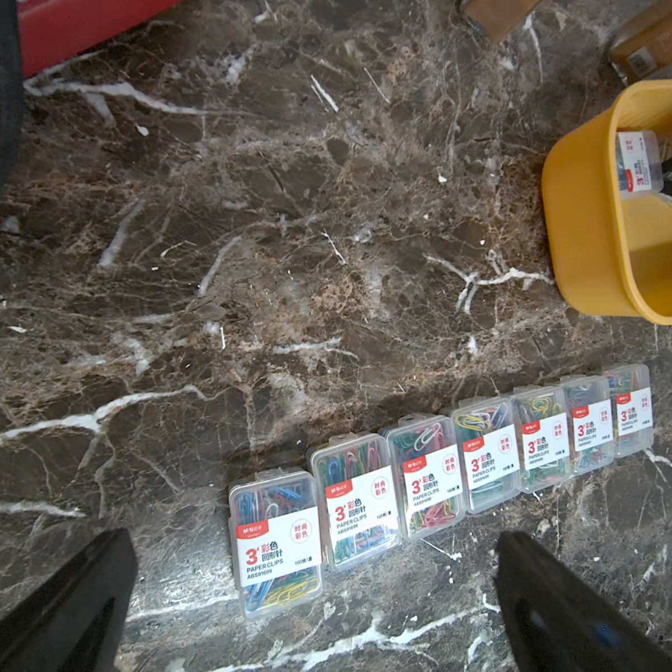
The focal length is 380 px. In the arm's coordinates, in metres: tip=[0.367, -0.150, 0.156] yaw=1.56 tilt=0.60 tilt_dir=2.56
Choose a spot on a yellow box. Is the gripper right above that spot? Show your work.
Yellow box: pixel (659, 262)
Spot straight below the gripper: (231, 430)
Error right in the picture ~ 0.411 m
Error up in the picture ~ 0.124 m
Picture right, in the arm's axes = (cos(yaw), sin(yaw)) = (cos(1.56), sin(1.56)) = (0.011, 1.000)
Picture up, in the arm's axes = (-sin(yaw), cos(yaw)) = (-1.000, 0.011)
Move = error right * picture right + error up * picture up = 0.411 * (0.011, 1.000) + 0.124 * (-1.000, 0.011) = (-0.119, 0.412) m
New position = tip + move = (0.367, -0.150) + (-0.119, 0.412) = (0.248, 0.262) m
Distance to move = sqrt((-0.119)**2 + 0.412**2) = 0.429 m
Lined up (within 0.02 m)? 0.429 >= 0.02, so no
